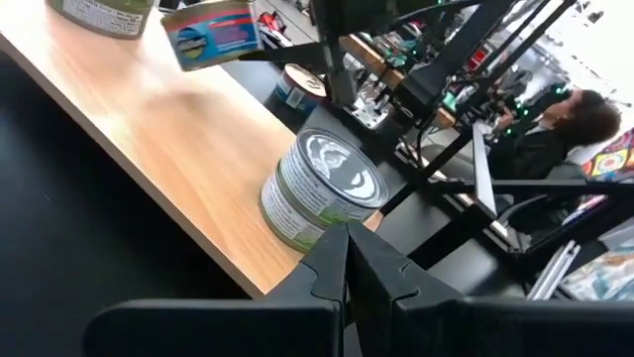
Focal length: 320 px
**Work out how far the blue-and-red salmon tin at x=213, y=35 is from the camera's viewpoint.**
about 271 mm

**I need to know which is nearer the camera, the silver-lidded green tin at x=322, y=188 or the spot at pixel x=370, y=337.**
the spot at pixel x=370, y=337

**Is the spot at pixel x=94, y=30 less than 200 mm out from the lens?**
no

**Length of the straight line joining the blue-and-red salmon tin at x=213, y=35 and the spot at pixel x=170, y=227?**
about 164 mm

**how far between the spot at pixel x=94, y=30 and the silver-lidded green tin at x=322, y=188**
about 262 mm

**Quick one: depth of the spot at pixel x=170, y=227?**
about 256 mm

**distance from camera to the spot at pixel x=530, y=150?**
about 1732 mm

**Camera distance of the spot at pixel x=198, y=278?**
about 240 mm

